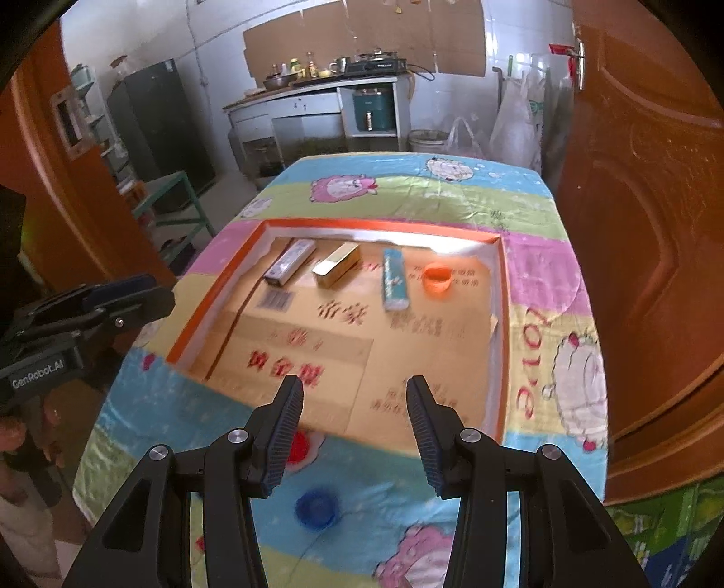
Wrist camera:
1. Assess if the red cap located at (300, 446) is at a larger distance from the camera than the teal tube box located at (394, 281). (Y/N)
N
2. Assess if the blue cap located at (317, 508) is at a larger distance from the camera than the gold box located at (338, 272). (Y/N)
N
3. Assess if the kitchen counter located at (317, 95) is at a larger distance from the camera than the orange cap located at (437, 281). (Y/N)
Y
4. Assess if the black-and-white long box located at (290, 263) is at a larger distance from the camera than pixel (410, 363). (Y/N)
Y
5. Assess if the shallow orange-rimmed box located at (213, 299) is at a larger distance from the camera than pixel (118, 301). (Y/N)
Y
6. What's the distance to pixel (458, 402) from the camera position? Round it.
approx. 0.20 m
